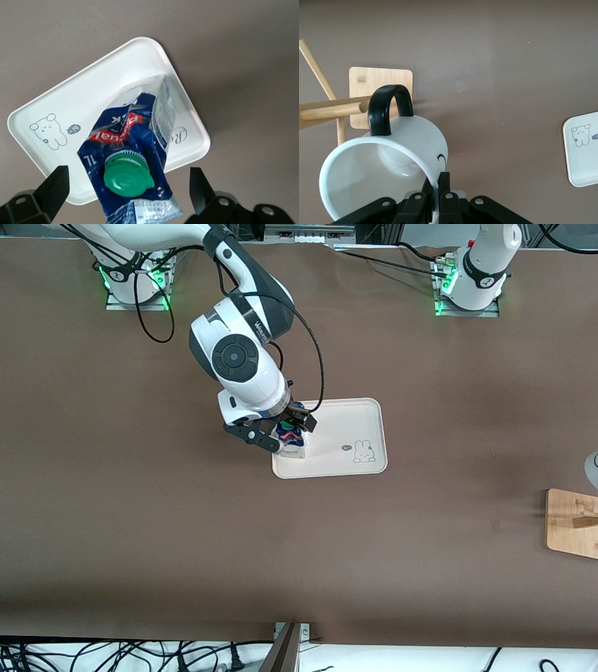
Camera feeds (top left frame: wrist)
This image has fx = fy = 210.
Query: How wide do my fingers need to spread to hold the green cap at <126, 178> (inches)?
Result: 1.2 in
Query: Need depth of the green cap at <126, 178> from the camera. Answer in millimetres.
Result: 133 mm
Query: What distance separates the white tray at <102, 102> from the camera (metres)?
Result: 0.334 m
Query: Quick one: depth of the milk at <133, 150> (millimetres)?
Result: 138 mm
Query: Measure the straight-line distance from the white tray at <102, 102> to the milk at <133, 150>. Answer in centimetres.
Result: 20.7 cm
